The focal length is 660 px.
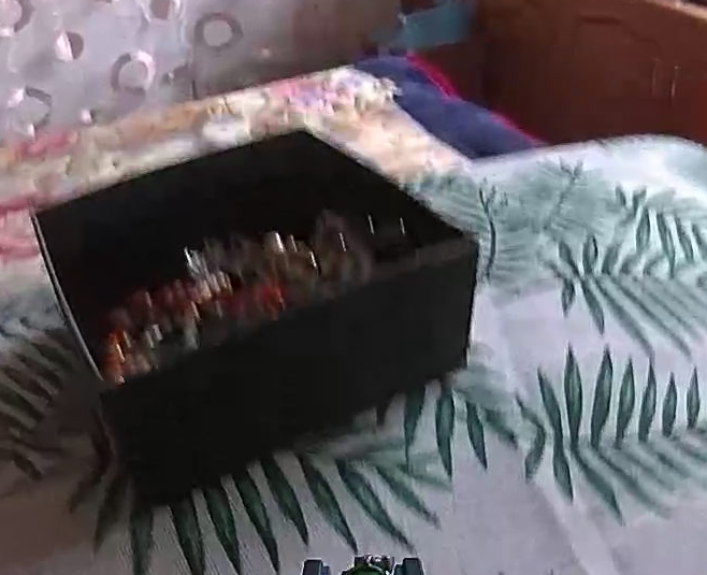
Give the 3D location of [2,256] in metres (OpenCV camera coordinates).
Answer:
(-0.519, -0.066, 0.891)

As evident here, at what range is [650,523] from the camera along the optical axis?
0.184 metres

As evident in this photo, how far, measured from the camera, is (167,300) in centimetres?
25.2

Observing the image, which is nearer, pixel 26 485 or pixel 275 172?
pixel 26 485

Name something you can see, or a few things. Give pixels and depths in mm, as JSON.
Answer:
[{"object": "wooden cabinet", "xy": [688, 83], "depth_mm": 1313}, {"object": "leaf-print bedspread", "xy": [634, 437], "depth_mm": 213}, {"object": "black jewelry box", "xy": [301, 384], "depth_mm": 200}]

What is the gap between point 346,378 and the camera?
21.0 cm

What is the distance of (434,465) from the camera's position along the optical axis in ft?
0.680

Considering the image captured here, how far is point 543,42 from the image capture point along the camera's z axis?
167.9 cm

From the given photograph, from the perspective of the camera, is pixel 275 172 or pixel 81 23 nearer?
pixel 275 172

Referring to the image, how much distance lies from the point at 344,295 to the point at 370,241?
0.084m

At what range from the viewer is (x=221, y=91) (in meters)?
2.090

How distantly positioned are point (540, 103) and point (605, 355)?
166.5 centimetres

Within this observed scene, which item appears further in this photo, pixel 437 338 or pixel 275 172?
pixel 275 172

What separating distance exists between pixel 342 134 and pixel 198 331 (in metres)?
1.005

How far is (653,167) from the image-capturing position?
40.4cm

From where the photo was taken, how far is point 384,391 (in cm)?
22.5

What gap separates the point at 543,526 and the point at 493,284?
12.7 centimetres

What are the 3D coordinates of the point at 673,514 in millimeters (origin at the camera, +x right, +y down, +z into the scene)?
(104, 69, 186)
